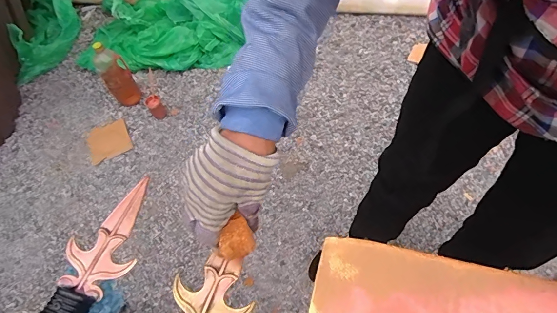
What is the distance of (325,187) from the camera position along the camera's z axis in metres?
1.096

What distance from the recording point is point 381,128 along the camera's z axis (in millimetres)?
1196

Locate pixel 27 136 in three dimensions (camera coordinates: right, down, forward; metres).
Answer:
(-0.913, -0.072, 1.266)

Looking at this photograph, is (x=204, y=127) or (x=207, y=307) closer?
(x=207, y=307)

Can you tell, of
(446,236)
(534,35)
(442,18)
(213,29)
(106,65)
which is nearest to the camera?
(534,35)

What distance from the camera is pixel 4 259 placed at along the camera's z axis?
104.3cm

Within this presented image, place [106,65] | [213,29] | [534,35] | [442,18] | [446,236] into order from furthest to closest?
[213,29]
[106,65]
[446,236]
[442,18]
[534,35]

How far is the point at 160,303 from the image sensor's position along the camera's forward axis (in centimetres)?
94.9

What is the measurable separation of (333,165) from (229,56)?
2.036 feet

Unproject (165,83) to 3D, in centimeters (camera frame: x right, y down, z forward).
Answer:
(-44.7, -28.9, 137.1)

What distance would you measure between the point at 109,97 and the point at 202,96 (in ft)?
1.199

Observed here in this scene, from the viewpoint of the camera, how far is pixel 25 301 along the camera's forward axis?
0.967 m

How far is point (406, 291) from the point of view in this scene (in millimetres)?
247

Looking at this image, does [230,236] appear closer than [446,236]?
Yes

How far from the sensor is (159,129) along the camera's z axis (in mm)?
1251

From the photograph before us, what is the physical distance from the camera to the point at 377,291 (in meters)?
0.250

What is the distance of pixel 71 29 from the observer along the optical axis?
148.5 centimetres

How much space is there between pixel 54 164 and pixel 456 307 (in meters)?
1.333

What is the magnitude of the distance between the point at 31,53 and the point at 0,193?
0.576 meters

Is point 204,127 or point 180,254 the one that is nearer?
point 180,254

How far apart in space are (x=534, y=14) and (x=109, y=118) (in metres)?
1.343

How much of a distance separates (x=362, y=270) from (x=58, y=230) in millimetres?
1129

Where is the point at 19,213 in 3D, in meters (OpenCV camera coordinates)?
(-0.839, 0.184, 1.128)
